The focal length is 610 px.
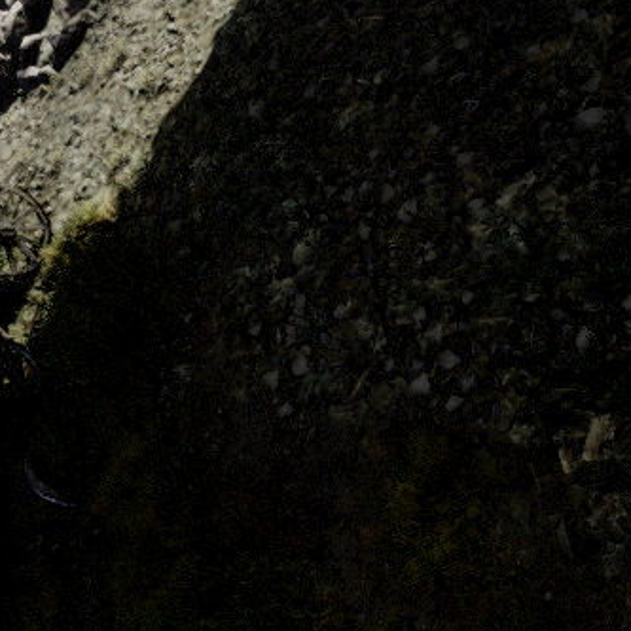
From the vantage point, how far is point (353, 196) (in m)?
5.24

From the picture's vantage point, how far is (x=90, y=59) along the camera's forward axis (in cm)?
1014

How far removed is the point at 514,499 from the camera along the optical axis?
11.2 ft

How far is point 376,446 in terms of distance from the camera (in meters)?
4.09

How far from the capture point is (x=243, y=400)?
16.6 ft

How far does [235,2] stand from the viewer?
7.99 metres

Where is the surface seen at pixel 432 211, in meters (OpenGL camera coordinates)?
(0.90, 0.77, -4.58)

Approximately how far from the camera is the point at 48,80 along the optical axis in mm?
10725

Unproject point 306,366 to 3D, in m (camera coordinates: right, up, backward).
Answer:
(-0.06, -0.42, -4.78)

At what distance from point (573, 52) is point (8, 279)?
735 cm

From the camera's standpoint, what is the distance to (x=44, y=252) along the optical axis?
306 inches

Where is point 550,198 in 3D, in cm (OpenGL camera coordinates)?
(159, 78, -407)

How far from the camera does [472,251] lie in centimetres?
427
